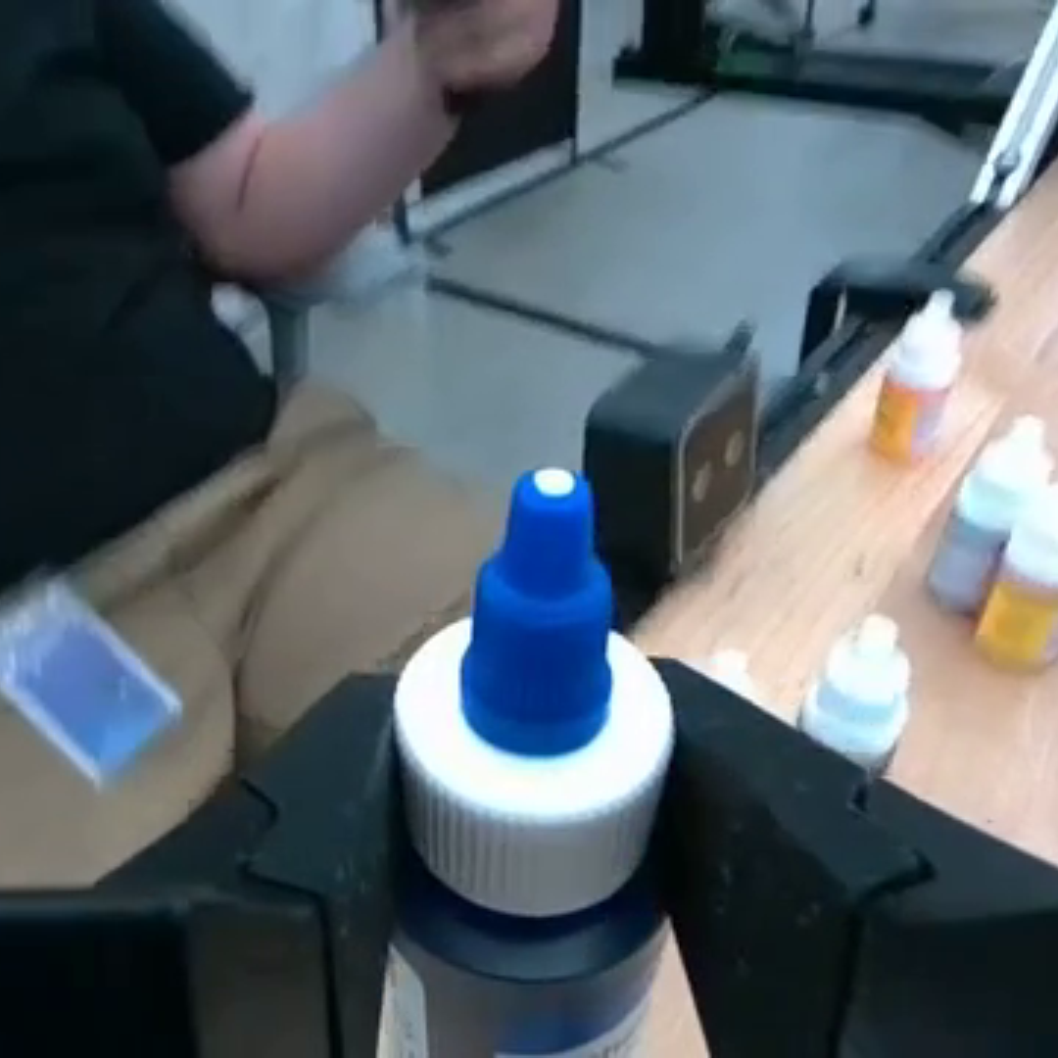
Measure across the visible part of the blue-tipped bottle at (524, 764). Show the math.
Physical size ≈ 2.4 cm
Edges: (402, 761), (666, 769)
Apparent size = sqrt((666 - 402)^2 + (769 - 761)^2) = 264 px
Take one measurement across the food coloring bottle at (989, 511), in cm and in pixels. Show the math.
Physical size ≈ 4.9 cm
Edges: (940, 601), (1039, 420)
Apparent size = sqrt((1039 - 940)^2 + (601 - 420)^2) = 206 px
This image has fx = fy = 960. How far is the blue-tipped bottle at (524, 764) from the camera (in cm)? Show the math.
Depth = focal length * physical size / apparent size = 960 * 2.4 / 264 = 8.7 cm
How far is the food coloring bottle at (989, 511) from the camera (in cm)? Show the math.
Depth = focal length * physical size / apparent size = 960 * 4.9 / 206 = 22.8 cm
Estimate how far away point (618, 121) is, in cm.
324.5
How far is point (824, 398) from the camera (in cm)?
32.5
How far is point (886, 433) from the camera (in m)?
0.29
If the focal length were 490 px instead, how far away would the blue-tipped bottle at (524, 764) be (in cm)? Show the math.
Depth = focal length * physical size / apparent size = 490 * 2.4 / 264 = 4.5 cm
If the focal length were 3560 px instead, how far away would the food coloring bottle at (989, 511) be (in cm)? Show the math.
Depth = focal length * physical size / apparent size = 3560 * 4.9 / 206 = 84.7 cm
